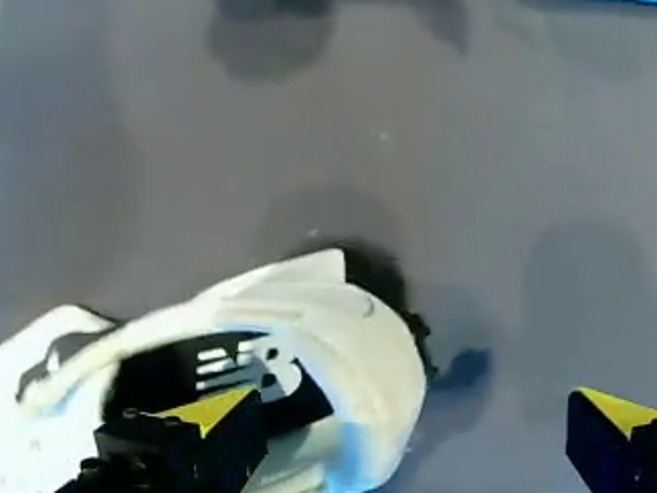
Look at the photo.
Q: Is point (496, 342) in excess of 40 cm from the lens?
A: No.
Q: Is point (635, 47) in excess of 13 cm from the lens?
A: Yes.
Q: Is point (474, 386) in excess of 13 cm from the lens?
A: Yes.
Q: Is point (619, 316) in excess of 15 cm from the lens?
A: Yes.
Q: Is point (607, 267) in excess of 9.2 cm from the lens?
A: Yes.
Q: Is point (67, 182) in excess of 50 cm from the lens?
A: No.
